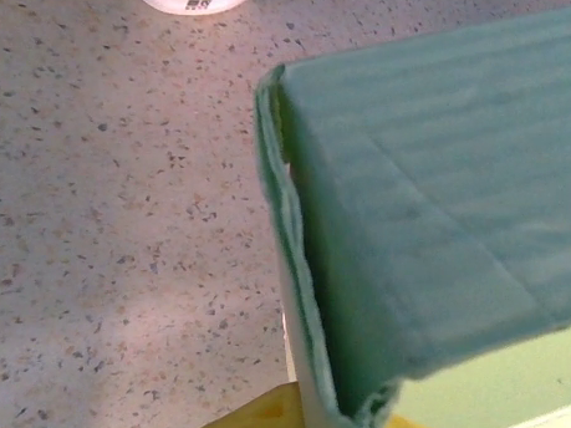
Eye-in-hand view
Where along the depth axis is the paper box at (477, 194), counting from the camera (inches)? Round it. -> 2 inches.
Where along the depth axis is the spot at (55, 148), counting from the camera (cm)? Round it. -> 18 centimeters.
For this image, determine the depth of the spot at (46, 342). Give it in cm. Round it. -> 16 centimeters.
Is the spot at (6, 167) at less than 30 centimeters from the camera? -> Yes.
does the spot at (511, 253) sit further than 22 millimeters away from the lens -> Yes.
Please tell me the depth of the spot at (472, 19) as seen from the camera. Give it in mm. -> 329 millimeters.
